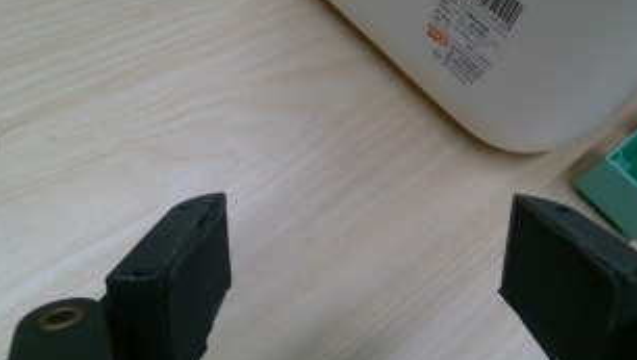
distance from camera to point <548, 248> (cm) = 8.2
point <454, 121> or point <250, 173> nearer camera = point <250, 173>
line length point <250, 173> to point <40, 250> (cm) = 7.0
